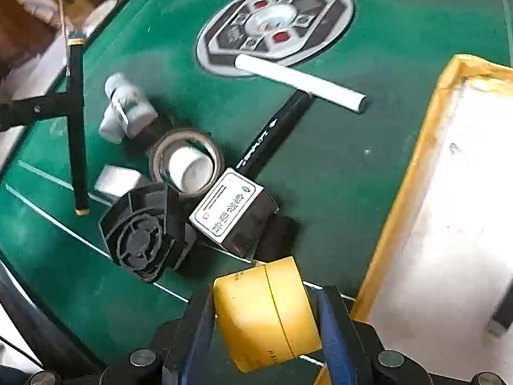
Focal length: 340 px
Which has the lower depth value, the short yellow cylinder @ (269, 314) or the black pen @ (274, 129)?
The short yellow cylinder.
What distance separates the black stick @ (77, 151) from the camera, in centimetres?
23.8 cm.
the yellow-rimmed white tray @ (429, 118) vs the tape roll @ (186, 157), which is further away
The tape roll.
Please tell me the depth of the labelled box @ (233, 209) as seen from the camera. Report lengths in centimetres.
22.2 cm.
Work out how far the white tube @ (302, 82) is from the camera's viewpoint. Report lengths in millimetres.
280 mm.
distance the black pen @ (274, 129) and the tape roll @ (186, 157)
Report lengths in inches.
2.8 in.
